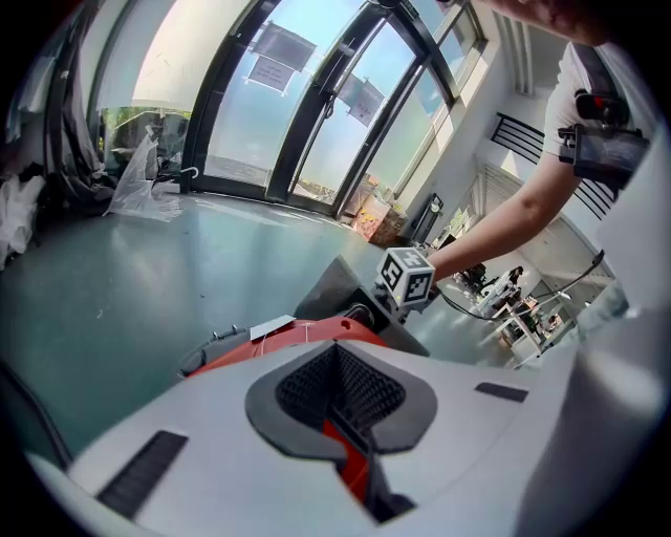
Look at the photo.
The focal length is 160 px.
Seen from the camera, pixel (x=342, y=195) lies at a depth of 183.9 cm.
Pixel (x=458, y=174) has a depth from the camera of 219.6 cm.
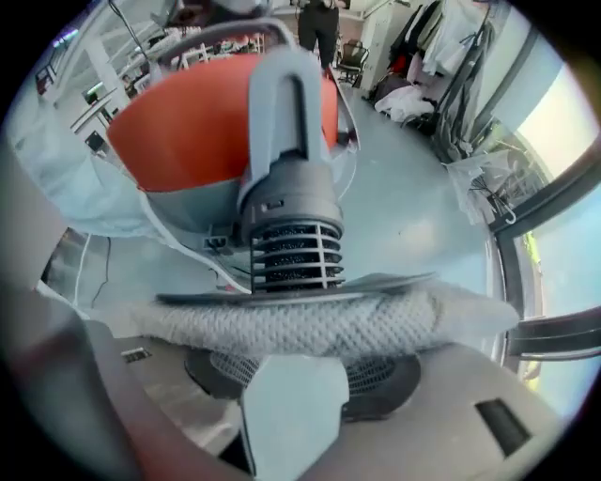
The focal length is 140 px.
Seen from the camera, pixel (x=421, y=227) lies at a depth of 53.5 cm.
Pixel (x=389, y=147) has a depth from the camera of 73.8 cm.
